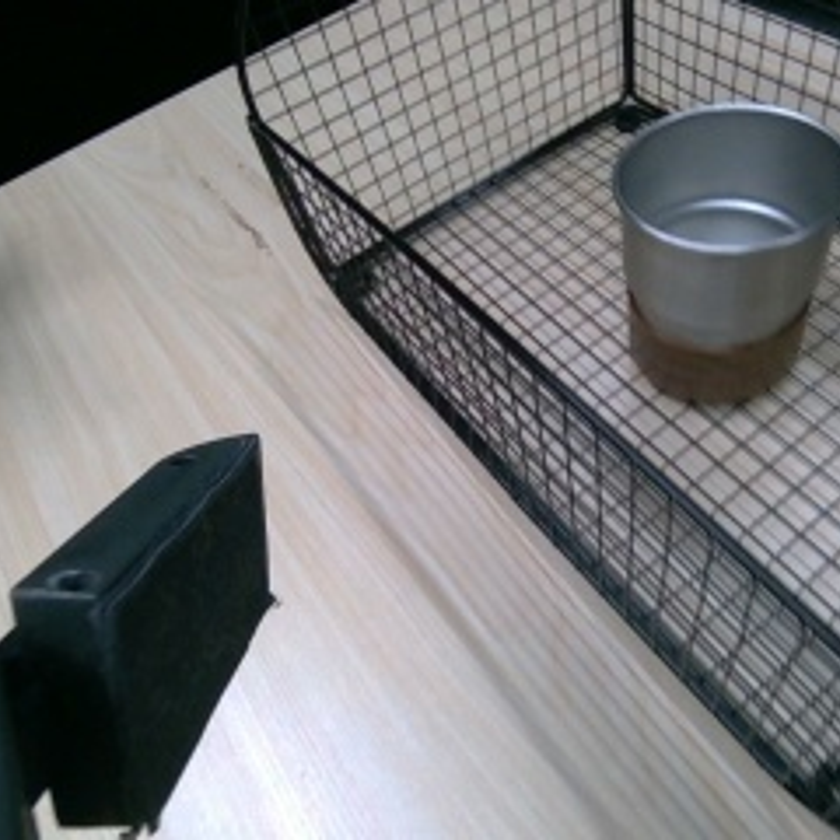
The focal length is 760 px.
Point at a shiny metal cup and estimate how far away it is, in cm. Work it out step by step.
Pixel: (736, 176)
Opposite edges: (735, 106), (735, 344)
Size in pixels = 344 − 106 = 238 px
True size ≈ 8.7 cm
Distance = focal length × true size / size in pixels = 760 × 8.7 / 238 = 27.8 cm
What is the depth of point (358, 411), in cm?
33.9
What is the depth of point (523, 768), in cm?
24.3
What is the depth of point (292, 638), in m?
0.28
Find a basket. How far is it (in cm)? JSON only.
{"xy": [449, 113], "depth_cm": 45.7}
